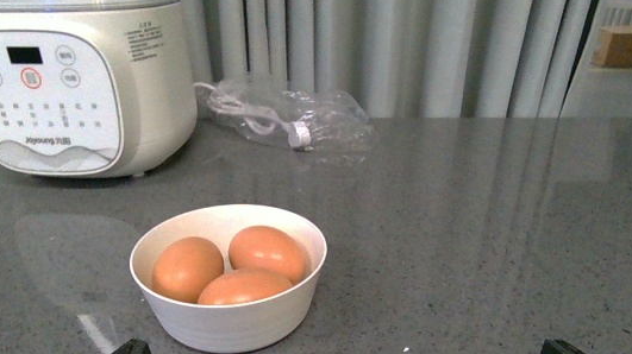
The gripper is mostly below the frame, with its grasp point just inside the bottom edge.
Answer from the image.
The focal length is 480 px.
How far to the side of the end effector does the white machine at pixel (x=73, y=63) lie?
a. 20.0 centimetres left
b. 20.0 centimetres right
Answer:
a
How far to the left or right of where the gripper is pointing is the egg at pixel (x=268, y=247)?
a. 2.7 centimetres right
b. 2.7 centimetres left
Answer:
b
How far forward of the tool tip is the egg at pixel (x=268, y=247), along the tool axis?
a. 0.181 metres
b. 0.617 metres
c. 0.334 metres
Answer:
a
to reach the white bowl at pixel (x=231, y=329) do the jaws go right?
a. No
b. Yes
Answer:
a
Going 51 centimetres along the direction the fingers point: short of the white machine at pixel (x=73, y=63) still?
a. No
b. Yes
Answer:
a
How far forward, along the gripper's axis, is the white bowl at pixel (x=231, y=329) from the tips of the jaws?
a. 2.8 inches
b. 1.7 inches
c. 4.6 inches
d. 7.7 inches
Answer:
c
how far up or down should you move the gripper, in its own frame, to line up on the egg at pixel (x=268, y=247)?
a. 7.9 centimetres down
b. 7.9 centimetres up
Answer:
a
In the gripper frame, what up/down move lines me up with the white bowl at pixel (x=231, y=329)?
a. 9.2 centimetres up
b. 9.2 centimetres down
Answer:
b
